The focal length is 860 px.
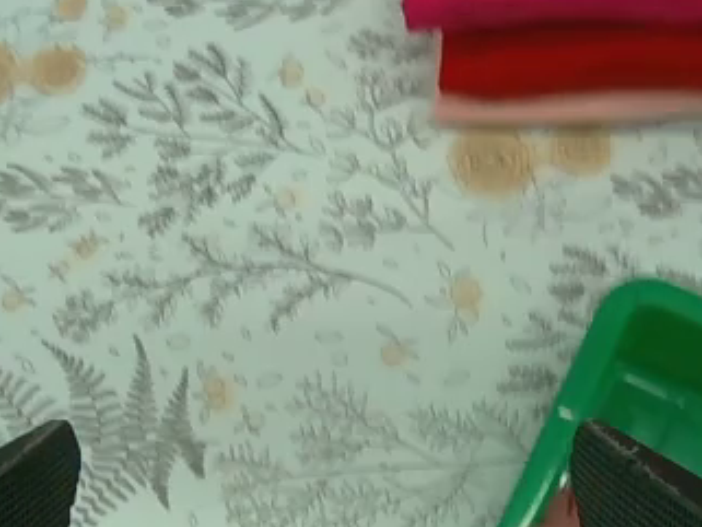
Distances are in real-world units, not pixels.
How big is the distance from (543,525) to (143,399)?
17.9 centimetres

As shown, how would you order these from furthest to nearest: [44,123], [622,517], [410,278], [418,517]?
[44,123]
[410,278]
[418,517]
[622,517]

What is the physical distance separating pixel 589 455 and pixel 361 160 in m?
0.281

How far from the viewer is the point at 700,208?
15.16 inches

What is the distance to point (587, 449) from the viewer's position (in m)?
0.140

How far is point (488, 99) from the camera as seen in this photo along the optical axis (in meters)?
0.391

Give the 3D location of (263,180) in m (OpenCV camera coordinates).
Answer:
(-0.041, -0.038, 0.406)

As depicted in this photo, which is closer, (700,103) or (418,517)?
(418,517)

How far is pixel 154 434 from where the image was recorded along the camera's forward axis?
364mm

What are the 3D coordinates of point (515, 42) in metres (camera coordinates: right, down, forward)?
(0.069, -0.092, 0.369)

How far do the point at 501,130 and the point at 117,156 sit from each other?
0.601 feet

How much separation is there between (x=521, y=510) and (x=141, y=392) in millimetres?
176

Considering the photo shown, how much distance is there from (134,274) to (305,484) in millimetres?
125

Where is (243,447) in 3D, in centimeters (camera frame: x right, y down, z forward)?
(-4.5, 7.8, 35.9)

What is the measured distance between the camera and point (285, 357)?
1.222 feet

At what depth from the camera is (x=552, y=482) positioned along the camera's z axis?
0.934ft

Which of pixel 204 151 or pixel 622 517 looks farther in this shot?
pixel 204 151

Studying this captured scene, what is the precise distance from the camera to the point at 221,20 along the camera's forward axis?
0.442m

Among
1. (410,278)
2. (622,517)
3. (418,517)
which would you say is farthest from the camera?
(410,278)

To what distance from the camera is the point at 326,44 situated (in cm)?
43.1

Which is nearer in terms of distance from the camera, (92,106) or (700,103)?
(700,103)

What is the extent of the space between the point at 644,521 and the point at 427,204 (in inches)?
11.38

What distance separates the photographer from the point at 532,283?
1.239 feet
